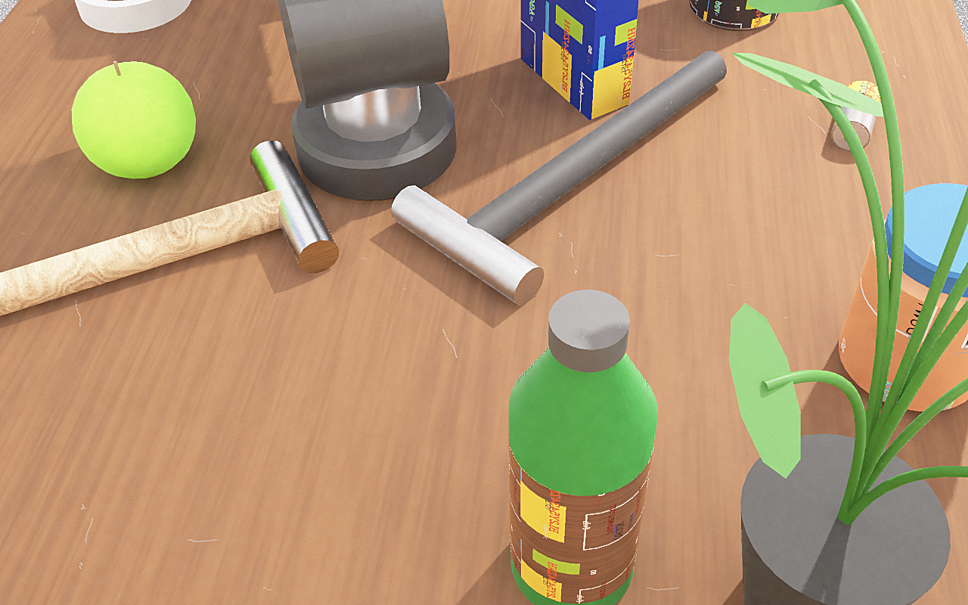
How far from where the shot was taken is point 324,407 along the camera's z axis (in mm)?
585

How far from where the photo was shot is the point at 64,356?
2.021 feet

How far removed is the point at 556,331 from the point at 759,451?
0.090 m

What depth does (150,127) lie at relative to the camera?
67.9 cm

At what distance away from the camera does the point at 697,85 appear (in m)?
0.751

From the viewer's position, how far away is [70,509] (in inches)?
21.41

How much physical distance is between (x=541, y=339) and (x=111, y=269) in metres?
0.269

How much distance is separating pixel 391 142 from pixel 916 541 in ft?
1.345

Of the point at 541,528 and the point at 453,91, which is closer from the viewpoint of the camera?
the point at 541,528

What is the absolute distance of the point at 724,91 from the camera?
2.553 ft

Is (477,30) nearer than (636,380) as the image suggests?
No

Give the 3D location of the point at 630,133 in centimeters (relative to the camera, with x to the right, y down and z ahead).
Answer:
(10.1, -11.7, 71.5)

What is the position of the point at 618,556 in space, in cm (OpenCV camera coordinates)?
(6.0, 11.3, 46.3)

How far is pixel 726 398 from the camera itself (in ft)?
1.908

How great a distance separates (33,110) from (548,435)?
565 mm

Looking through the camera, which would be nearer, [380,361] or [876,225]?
[876,225]

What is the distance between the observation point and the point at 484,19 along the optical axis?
854mm
